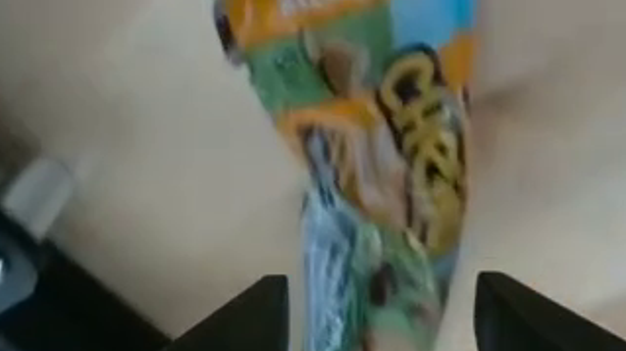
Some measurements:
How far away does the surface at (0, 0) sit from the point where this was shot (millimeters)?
112 millimeters

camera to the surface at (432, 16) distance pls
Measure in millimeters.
100 millimeters

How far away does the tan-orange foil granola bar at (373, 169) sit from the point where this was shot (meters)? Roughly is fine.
0.11 meters

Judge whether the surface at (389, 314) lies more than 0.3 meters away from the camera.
No

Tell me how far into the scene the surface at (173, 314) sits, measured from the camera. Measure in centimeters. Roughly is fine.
16 centimeters

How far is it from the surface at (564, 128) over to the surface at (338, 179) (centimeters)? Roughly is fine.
4 centimeters

